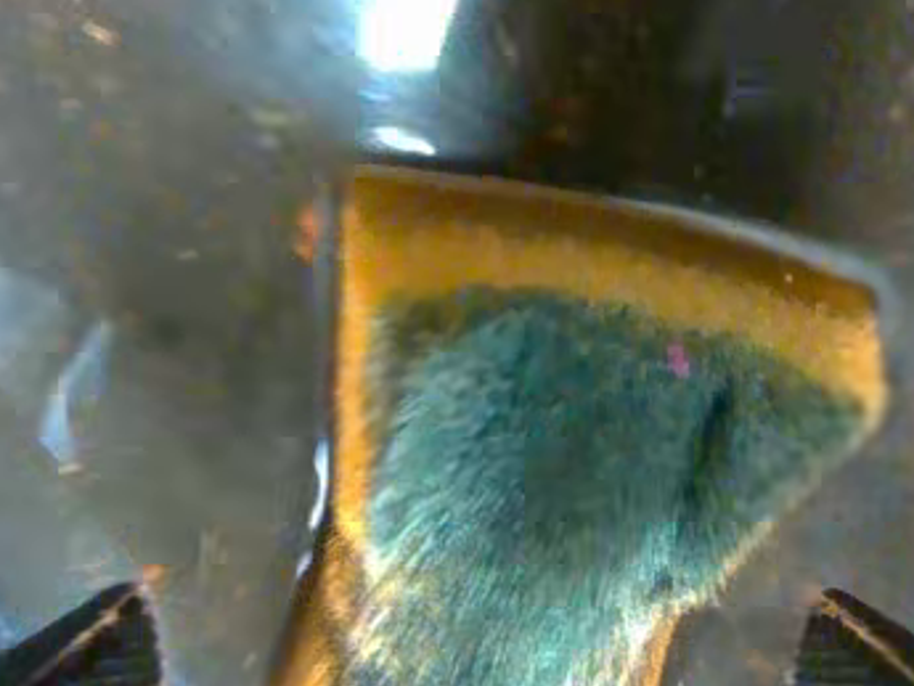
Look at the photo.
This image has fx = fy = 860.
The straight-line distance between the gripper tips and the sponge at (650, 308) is 4 cm.
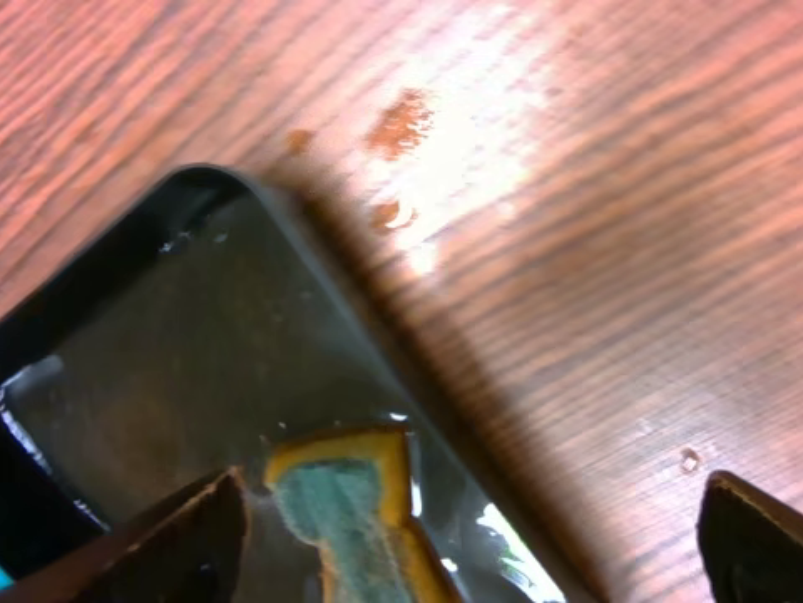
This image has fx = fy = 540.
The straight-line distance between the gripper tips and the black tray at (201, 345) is 17 cm.
